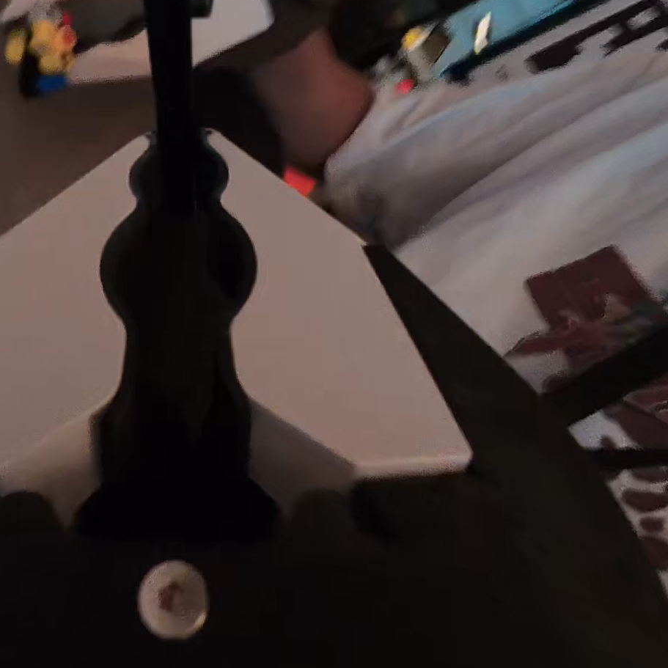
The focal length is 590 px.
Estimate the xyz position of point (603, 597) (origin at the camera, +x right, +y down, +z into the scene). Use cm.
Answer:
(2.2, 2.2, 6.8)

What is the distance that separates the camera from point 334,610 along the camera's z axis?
58 mm

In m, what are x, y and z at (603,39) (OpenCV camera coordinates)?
(0.316, -0.360, 0.747)

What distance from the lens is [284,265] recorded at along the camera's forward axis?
0.093 m

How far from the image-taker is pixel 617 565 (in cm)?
7.1

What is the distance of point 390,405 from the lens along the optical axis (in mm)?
78

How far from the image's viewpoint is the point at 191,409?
214mm

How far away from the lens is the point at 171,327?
0.220 metres

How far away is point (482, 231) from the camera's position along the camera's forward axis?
1.194ft

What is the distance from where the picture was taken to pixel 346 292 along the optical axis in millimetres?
91

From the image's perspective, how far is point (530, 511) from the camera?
2.86 inches
